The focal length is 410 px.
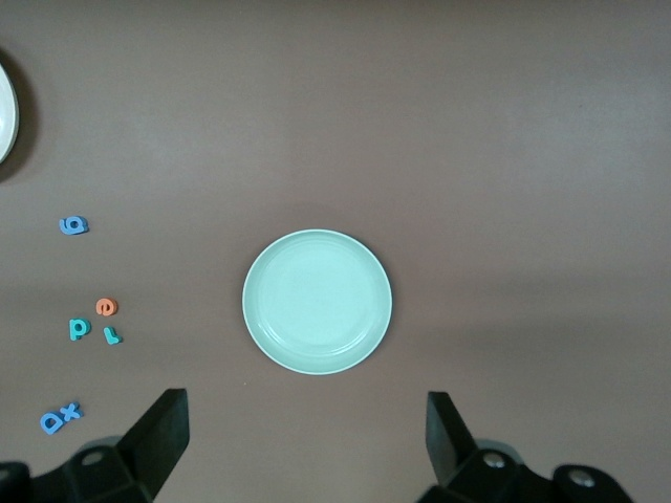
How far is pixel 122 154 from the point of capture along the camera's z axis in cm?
54.6

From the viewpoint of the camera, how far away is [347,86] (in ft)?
1.715

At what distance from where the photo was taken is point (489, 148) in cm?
52.7

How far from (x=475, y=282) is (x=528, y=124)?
217 millimetres

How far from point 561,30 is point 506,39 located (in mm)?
68

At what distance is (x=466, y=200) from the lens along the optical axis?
0.537m

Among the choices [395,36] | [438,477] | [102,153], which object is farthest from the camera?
[102,153]

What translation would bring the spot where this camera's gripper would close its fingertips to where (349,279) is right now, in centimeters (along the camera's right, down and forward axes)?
(2.6, -2.4, 38.9)

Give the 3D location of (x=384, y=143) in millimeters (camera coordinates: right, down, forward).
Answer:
(60, -144, 531)

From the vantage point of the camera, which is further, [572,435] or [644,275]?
[572,435]

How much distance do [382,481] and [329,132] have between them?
508 millimetres

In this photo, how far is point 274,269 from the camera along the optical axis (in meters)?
0.552

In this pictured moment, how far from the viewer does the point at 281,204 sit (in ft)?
1.795

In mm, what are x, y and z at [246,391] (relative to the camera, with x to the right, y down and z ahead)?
(-132, 201, 587)

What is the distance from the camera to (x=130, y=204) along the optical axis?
55.5 centimetres

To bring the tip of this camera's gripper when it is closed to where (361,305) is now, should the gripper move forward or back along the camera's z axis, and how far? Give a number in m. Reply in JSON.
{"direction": "forward", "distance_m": 0.392}

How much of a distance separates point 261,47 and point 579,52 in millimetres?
403

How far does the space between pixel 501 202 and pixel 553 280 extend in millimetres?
129

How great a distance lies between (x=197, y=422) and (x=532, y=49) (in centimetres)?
68.7

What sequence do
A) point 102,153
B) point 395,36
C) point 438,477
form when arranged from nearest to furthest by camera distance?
1. point 438,477
2. point 395,36
3. point 102,153

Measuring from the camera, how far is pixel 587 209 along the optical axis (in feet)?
1.748

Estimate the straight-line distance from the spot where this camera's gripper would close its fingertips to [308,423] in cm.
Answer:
46.7

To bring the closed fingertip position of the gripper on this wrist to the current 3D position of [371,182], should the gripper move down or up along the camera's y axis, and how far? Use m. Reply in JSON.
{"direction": "up", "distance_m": 0.153}

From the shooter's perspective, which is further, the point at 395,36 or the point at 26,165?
the point at 26,165

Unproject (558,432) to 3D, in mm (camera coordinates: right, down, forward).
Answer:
(316, 257, 577)

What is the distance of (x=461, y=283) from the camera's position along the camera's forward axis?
1.813ft

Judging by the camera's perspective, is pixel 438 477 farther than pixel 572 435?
No
